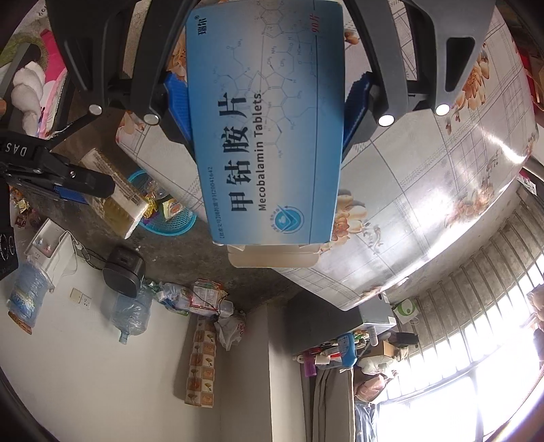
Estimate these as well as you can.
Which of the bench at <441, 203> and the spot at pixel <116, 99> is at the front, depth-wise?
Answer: The spot at pixel <116, 99>.
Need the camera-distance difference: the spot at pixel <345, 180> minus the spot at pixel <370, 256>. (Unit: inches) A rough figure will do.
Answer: -4 in.
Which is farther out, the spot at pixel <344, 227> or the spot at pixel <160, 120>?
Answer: The spot at pixel <344, 227>.
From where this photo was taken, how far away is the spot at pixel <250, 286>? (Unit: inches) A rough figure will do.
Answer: 47 in.
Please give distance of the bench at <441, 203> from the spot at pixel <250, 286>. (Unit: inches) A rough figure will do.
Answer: 44 in.
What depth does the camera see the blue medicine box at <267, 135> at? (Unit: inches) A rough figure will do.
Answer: 3 in.
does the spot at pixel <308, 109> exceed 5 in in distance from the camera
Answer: No.
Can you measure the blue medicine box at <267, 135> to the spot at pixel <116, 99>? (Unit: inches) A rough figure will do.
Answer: 3 in.
